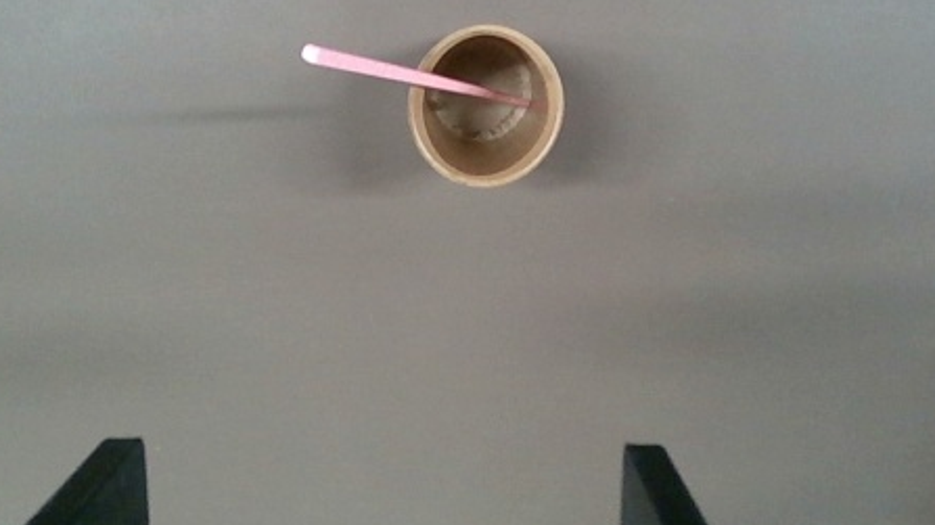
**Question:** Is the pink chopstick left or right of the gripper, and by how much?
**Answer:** 5 centimetres to the left

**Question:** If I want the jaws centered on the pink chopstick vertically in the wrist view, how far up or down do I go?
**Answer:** 9 centimetres up

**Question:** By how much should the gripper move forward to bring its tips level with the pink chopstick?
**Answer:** 28 centimetres

